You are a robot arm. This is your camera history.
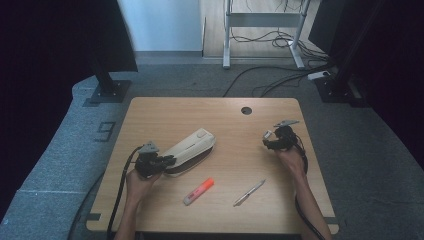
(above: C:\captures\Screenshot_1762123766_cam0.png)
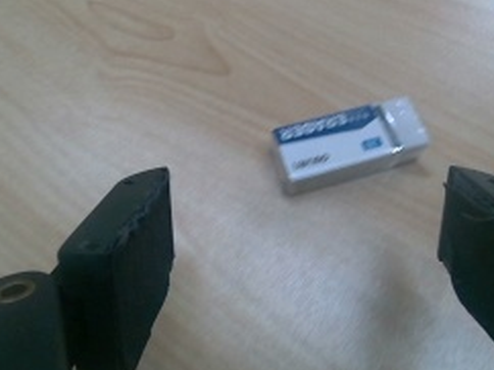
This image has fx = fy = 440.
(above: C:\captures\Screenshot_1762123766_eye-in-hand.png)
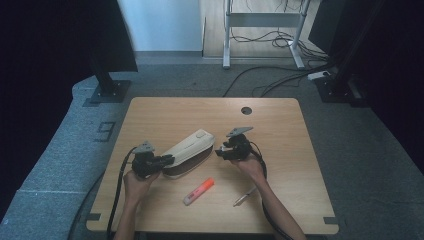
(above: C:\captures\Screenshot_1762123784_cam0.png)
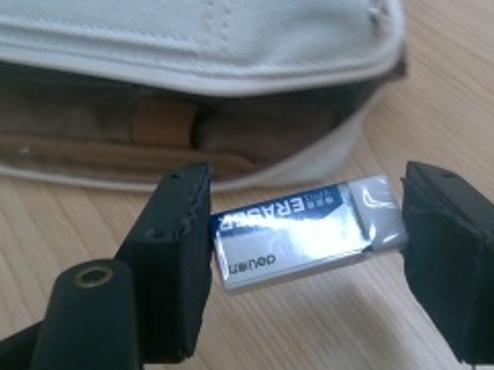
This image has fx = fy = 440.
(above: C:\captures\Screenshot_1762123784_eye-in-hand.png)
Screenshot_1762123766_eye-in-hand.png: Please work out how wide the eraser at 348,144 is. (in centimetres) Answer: Something like 2.0 cm.
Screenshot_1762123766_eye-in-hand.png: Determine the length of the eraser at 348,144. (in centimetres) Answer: About 4.4 cm.
